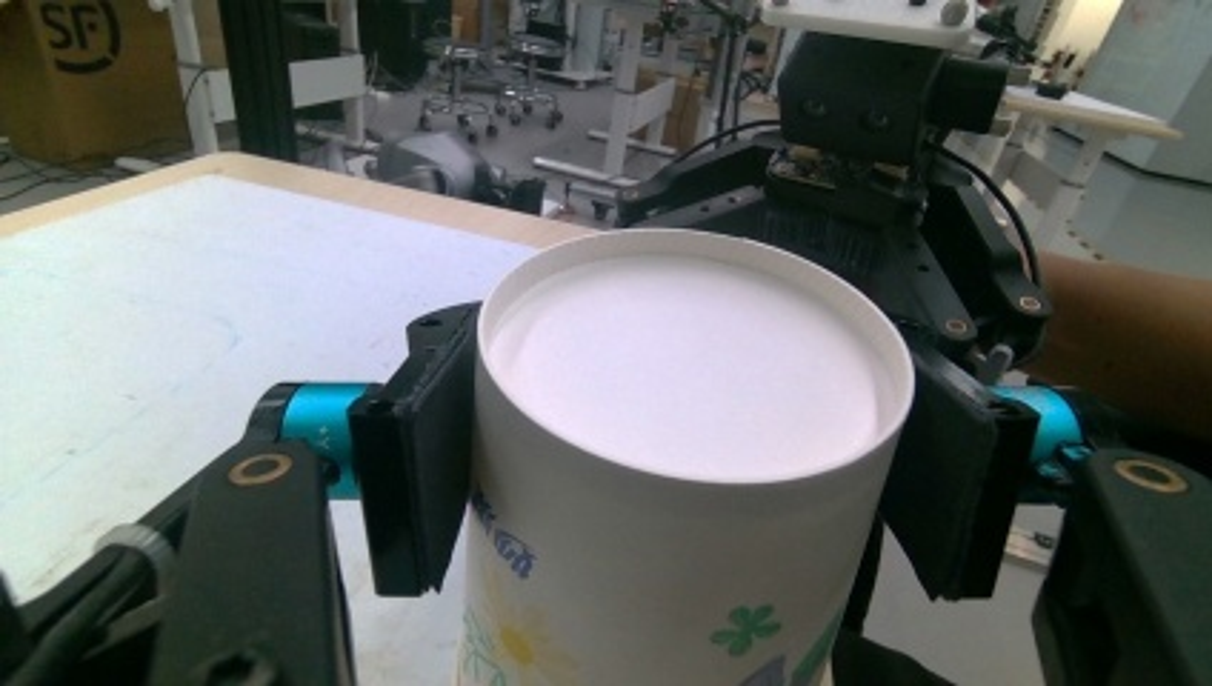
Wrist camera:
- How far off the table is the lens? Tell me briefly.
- The camera is 8.0 in above the table.
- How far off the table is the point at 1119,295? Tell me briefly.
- Relative to the table, the height of the point at 1119,295 is 4.6 in.
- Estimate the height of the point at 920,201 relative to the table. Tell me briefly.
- Relative to the table, the height of the point at 920,201 is 6.2 in.
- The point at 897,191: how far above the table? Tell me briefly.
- The point at 897,191 is 6.3 in above the table.
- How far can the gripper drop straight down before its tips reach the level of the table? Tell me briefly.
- The tool tip's height over the table is 5.5 in.
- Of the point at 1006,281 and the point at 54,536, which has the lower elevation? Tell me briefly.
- Of the point at 1006,281 and the point at 54,536, the point at 54,536 is lower.
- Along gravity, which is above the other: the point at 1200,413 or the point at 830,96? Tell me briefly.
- The one that's higher is the point at 830,96.
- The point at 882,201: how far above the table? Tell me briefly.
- Relative to the table, the height of the point at 882,201 is 6.1 in.
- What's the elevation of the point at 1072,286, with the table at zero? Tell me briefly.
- Measured up from the table, the point at 1072,286 is at 4.6 in.
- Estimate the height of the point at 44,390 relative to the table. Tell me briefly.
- Measured up from the table, the point at 44,390 is at 0.0 in.
